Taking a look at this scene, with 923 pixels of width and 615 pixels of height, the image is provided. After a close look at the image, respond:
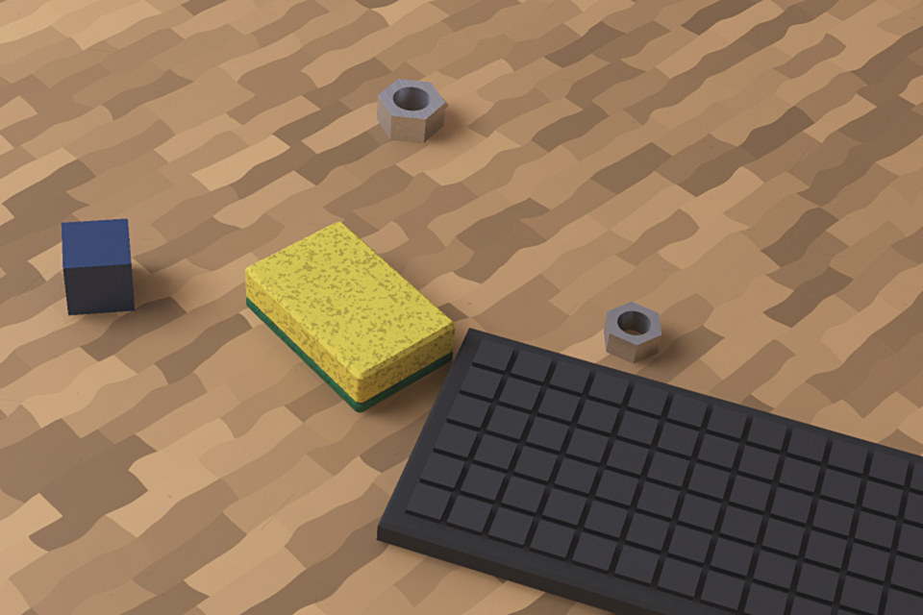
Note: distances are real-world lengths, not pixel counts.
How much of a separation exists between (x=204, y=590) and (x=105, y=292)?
0.574 ft

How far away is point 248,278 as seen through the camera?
0.90 metres

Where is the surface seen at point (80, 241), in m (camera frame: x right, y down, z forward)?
(-0.183, -0.032, 0.900)

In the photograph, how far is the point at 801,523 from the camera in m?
0.83

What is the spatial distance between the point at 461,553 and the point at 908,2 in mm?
520

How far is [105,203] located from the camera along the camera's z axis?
0.97m

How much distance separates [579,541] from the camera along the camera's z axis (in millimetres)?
812

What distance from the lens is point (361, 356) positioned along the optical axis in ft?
2.85

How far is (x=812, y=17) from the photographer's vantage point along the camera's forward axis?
1.12m

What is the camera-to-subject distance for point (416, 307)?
892 millimetres

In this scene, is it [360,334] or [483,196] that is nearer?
[360,334]

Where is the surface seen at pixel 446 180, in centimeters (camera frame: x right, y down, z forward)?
(-0.8, -6.8, 99.8)

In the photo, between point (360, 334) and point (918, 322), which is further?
point (918, 322)

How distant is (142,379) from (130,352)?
0.061ft

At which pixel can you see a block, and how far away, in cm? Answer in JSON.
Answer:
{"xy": [97, 266], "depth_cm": 88.9}

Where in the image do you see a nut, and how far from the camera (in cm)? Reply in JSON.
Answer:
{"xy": [635, 322], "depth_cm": 92.4}

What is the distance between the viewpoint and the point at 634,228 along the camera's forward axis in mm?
981

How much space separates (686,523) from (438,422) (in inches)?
4.81

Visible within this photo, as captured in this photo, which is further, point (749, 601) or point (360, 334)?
point (360, 334)
